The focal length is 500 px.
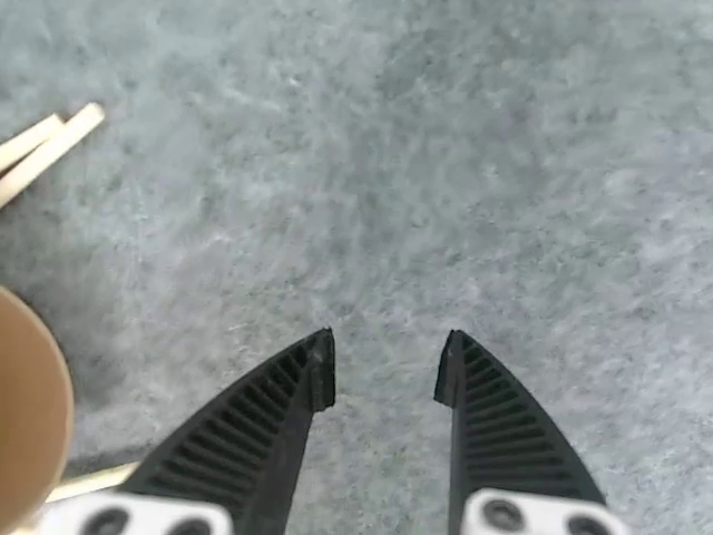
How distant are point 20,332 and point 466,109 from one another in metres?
0.150

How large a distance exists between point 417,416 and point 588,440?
2.25 inches

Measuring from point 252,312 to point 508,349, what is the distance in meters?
0.082

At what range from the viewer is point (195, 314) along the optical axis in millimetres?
160

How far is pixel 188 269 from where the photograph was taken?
0.156 meters

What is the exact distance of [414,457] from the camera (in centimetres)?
17.0

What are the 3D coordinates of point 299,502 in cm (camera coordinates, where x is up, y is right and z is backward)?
(-8.2, -1.8, -17.6)

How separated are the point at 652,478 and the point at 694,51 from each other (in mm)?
134

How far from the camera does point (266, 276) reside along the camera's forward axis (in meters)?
0.156

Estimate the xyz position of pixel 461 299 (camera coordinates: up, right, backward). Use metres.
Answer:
(-0.011, 0.034, -0.156)

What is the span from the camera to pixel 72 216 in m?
0.154

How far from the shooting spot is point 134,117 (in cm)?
14.6

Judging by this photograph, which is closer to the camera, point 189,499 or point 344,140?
point 189,499

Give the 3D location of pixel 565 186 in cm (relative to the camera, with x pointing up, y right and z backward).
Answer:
(2.3, 6.2, -14.7)

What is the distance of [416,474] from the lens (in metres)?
0.172

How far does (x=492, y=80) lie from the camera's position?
0.140 metres

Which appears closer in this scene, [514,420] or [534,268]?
[514,420]

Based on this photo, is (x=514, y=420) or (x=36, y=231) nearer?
(x=514, y=420)

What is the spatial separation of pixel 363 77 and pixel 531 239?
6.8 cm

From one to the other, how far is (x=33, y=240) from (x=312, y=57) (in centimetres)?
10.1

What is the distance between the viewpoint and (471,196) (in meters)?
0.148
